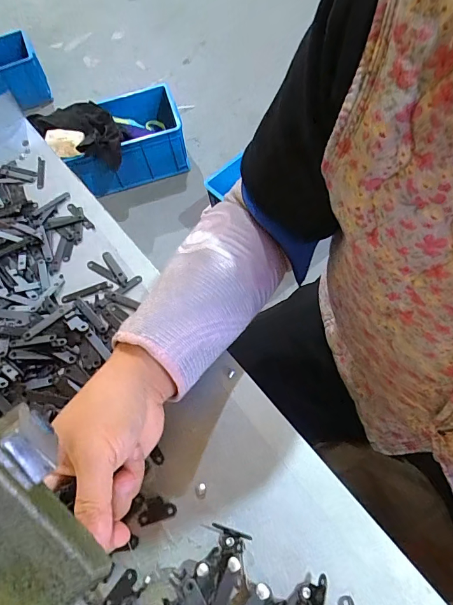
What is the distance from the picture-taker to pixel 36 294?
39.6 cm

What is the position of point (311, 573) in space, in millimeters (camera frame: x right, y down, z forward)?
(59, 188, 267)

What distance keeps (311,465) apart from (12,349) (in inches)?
11.05

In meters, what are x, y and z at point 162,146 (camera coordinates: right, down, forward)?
(-0.247, -0.603, 1.483)

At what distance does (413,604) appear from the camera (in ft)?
0.830

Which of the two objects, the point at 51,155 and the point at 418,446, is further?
the point at 51,155

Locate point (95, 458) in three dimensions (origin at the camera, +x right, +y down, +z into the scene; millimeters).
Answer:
(-77, 92, 226)

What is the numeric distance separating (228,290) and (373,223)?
12.6 centimetres

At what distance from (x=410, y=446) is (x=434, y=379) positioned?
0.159m

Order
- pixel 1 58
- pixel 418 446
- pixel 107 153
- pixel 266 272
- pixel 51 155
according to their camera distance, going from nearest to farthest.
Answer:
pixel 266 272, pixel 418 446, pixel 51 155, pixel 107 153, pixel 1 58

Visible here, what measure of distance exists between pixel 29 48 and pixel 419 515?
239.3 centimetres

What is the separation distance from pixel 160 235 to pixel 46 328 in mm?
1225

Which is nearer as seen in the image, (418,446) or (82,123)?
(418,446)

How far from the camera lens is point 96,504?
21.9cm

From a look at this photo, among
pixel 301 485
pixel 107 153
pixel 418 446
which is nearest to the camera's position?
pixel 301 485

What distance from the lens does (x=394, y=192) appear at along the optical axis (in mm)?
220

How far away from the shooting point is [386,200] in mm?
224

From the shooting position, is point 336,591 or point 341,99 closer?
point 341,99

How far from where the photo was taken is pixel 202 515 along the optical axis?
0.954 ft

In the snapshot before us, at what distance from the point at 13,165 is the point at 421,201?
0.503 metres

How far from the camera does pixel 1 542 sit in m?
0.120

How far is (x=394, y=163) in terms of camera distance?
0.706 ft

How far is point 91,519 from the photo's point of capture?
0.216 metres
